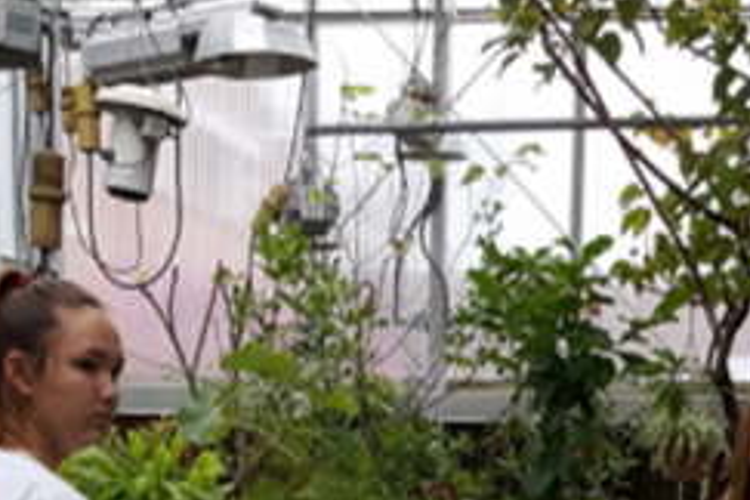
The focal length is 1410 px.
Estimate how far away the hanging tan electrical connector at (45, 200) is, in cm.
313.3
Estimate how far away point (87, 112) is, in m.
3.643
